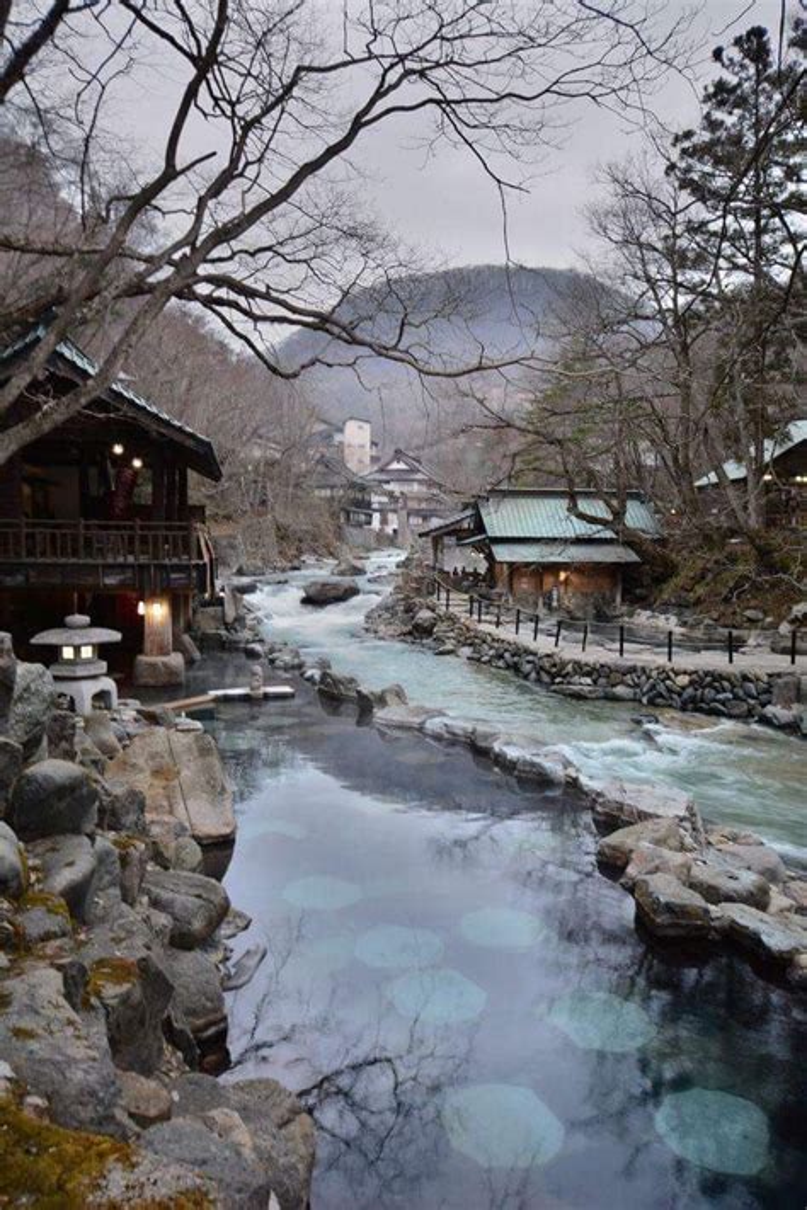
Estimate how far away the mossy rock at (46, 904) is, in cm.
384.0
